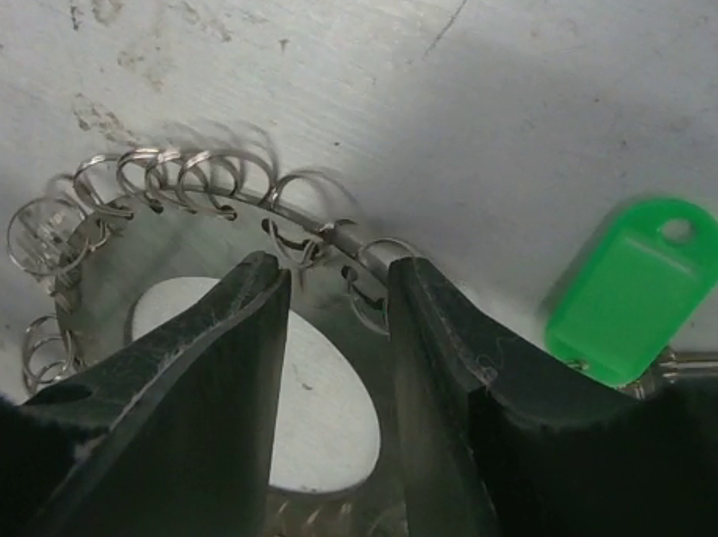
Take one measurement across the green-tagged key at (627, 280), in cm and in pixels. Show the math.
Actual span ≈ 2.3 cm
Endpoints: (593, 254), (683, 324)
Apparent span = √((683 − 593)² + (324 − 254)²) = 114 px
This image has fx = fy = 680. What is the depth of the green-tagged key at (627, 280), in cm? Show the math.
Distance = focal length × actual span / apparent span = 680 × 2.3 / 114 = 13.7 cm
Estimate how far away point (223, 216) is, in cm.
17.7
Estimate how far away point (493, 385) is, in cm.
7.2
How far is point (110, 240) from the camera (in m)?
0.200
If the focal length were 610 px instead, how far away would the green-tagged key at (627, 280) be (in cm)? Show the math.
Distance = focal length × actual span / apparent span = 610 × 2.3 / 114 = 12.3 cm
